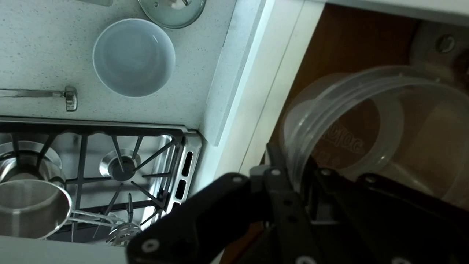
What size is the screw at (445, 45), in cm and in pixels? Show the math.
Actual size ≈ 1.4 cm
Endpoints: (443, 35), (447, 52)
Apparent size = sqrt((447 - 443)^2 + (52 - 35)^2) = 17 px
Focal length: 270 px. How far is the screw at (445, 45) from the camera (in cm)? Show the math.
Depth = focal length * actual size / apparent size = 270 * 1.4 / 17 = 22.2 cm
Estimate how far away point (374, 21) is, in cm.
20.9
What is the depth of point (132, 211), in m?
0.82
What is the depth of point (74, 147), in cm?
67.7
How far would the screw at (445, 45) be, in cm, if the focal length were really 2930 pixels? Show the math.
Depth = focal length * actual size / apparent size = 2930 * 1.4 / 17 = 241.3 cm
